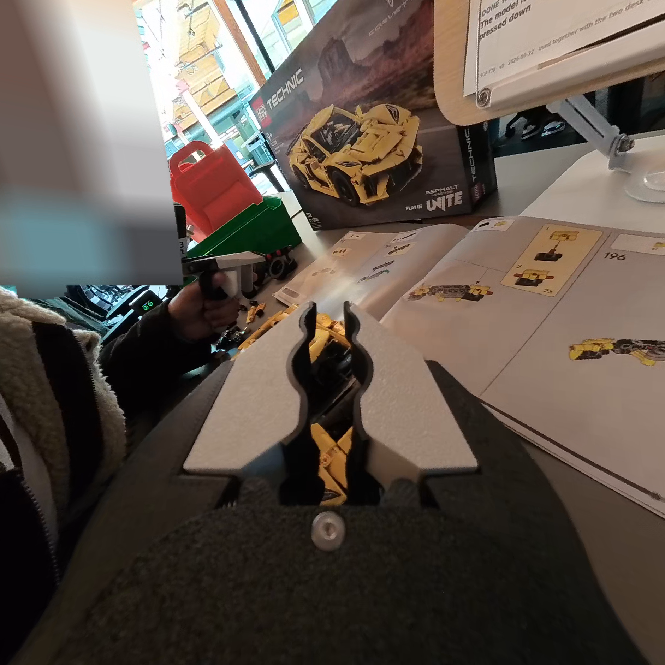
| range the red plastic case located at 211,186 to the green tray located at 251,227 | 608 mm |
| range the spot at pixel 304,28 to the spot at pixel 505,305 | 6796 mm |
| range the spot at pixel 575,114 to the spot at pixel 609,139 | 67 mm |
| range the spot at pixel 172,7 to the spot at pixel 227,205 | 5651 mm |
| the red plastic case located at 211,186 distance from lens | 1047 mm |
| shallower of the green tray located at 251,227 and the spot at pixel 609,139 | The spot at pixel 609,139 |
